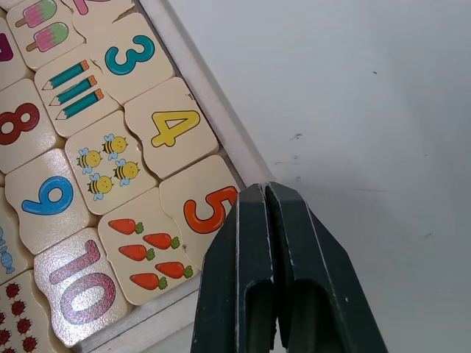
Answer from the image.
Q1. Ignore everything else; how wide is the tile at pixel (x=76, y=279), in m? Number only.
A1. 0.026

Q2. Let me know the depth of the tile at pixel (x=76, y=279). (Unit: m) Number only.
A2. 0.107

